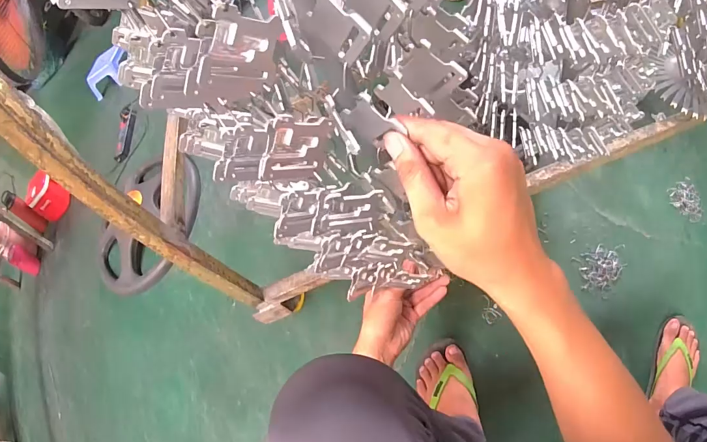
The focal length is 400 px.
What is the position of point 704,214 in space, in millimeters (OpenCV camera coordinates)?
(802, -21, 666)

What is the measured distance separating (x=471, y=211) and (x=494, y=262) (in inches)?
1.45

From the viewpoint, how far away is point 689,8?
0.356m

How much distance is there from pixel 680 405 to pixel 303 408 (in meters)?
0.595

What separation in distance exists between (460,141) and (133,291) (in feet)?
3.785

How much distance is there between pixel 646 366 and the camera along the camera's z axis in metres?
0.582

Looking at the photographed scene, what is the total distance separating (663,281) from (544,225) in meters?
0.297

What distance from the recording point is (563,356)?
24.1 centimetres

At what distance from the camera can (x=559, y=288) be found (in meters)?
0.248

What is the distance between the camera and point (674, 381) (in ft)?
1.587

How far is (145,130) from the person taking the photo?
5.062ft

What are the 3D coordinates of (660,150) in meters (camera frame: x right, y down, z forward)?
(0.741, -0.184, 0.762)

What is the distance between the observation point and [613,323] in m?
0.655

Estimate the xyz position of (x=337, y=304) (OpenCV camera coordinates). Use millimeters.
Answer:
(-38, 178, 853)

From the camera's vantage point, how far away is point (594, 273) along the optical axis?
0.703 metres

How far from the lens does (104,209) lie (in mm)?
415
